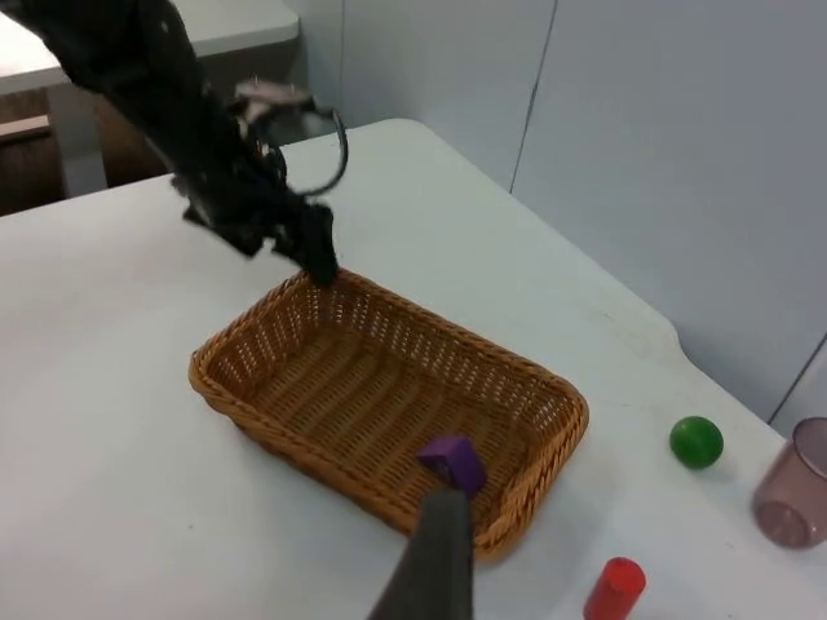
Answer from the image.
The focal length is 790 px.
### open gripper how much for the purple block (meters)? Tell me briefly.
About 0.037 metres, judging by the image.

### Who is nearer to the camera, the red cylinder or the basket? Tell me briefly.
Should be the red cylinder.

### Give me a length estimate for the purple block. Measure in meters. Tell me briefly.
0.054 metres or so.

### What distance is the purple block from the camera at (meters)? Tell me briefly.
It's about 0.631 metres away.

